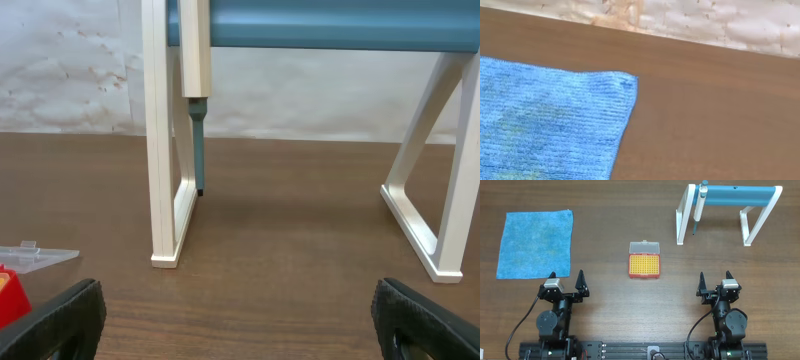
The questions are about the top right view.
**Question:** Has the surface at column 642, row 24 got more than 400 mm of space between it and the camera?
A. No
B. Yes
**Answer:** B

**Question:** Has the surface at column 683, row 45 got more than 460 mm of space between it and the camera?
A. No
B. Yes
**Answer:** B

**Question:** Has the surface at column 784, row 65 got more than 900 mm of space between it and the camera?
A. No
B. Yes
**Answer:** A

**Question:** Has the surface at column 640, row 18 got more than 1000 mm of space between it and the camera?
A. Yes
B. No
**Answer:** B

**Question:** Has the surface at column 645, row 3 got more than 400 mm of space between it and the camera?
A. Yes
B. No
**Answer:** A

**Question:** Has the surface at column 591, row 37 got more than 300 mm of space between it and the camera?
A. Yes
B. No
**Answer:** A

